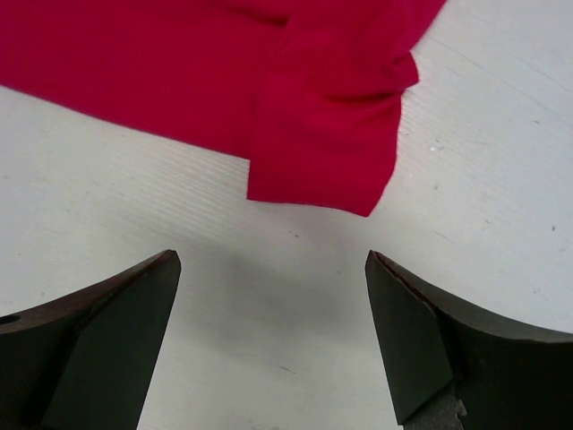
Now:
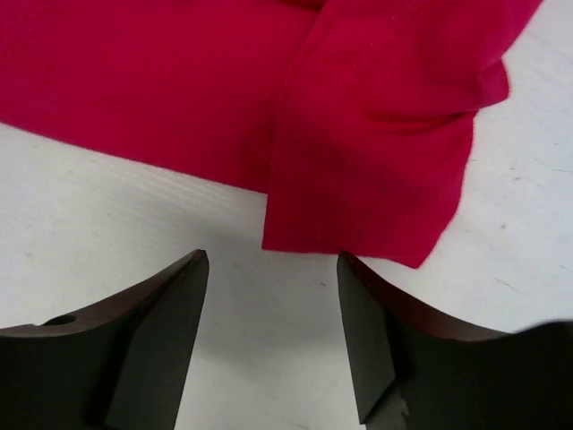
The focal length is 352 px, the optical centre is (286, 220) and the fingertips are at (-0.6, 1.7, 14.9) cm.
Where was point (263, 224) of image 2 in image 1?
[247, 183]
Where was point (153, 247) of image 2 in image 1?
[164, 205]
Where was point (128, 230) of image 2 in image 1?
[146, 190]
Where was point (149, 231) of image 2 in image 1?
[161, 191]
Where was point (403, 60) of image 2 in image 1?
[342, 57]
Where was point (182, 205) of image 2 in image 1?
[186, 170]
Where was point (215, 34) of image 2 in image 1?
[211, 42]
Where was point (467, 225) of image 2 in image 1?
[406, 186]
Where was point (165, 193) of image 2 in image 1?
[174, 161]
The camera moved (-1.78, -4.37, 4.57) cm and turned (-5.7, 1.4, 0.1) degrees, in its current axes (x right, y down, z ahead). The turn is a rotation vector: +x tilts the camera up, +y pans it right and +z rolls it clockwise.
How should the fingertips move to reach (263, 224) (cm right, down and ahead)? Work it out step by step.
Match in image 1: (247, 183)
Lens distortion: small
Corrected for the turn = (247, 183) rotated by (5.7, -1.4, -0.1) degrees = (237, 147)
Shift in y = 147 - 224 = -77 px
Pixels from centre = 147 - 220 = -73 px
Depth = (focal length * move down - pixels from centre * move ahead) / shift = (352 * (-4.37) - (-73) * 4.57) / (-77) = (-1538.24 - (-333.61)) / (-77) = -1204.63 / (-77) = 15.6 cm
Right of the camera = (x - centre x) * depth / focal length = (263 - 286) * 15.6 / 352 = -1.0 cm
Down from the camera = (y - centre y) * depth / focal length = (224 - 220) * 15.6 / 352 = 0.2 cm
Offset = (right, down, depth) - fingertips = (-1.0, 0.2, 15.6) - (-0.6, 1.7, 14.9) = (-0.4, -1.5, 0.7) cm
Would closing now pinch that exact spot? no
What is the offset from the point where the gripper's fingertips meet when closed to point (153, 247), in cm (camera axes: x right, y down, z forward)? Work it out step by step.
Match in image 1: (164, 205)
Lens distortion: small
Corrected for the turn = (164, 205) rotated by (5.7, -1.4, -0.1) degrees = (153, 170)
Shift in y = 170 - 247 = -77 px
Pixels from centre = 170 - 220 = -50 px
Depth = (focal length * move down - pixels from centre * move ahead) / shift = (352 * (-4.37) - (-50) * 4.57) / (-77) = (-1538.24 - (-228.5)) / (-77) = -1309.74 / (-77) = 17.0 cm
Right of the camera = (x - centre x) * depth / focal length = (153 - 286) * 17.0 / 352 = -6.4 cm
Down from the camera = (y - centre y) * depth / focal length = (247 - 220) * 17.0 / 352 = 1.3 cm
Offset = (right, down, depth) - fingertips = (-6.4, 1.3, 17.0) - (-0.6, 1.7, 14.9) = (-5.8, -0.4, 2.1) cm
Would closing now pinch that exact spot? no
